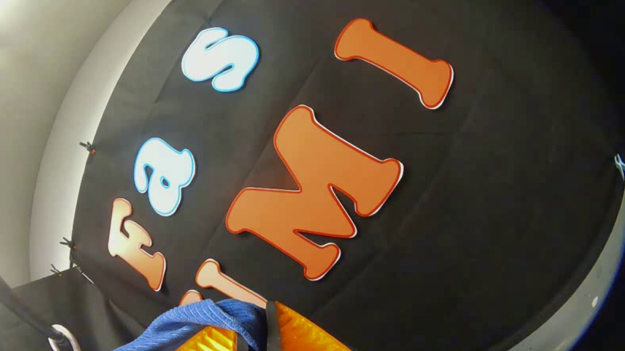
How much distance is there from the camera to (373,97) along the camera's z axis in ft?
1.79

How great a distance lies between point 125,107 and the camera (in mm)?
684

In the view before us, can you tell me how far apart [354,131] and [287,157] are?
0.17 meters

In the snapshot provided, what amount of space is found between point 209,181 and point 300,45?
468mm

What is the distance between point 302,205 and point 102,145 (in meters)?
0.79

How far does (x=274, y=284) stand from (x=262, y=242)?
133mm

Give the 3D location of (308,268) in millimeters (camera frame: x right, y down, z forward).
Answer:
(-2, 250, 572)

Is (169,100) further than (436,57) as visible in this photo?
Yes

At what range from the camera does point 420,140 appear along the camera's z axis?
1.738 feet

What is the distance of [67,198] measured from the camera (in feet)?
2.57

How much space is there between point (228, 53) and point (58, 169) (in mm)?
1110

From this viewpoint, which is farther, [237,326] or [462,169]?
[462,169]

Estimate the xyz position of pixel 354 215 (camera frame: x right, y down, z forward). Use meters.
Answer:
(0.095, 0.097, 0.556)

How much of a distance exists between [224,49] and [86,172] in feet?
2.61

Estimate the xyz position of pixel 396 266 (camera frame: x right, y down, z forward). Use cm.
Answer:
(21.3, 23.5, 54.8)

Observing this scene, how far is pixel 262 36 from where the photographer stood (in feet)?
1.93

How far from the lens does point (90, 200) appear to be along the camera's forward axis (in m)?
0.73

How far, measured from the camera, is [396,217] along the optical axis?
1.784 feet

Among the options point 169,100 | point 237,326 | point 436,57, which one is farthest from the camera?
point 169,100

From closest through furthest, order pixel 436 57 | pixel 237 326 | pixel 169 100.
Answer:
pixel 237 326 < pixel 436 57 < pixel 169 100

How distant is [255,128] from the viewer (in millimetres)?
592

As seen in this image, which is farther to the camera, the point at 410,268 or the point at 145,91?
the point at 145,91

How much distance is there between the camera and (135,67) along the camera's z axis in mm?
679
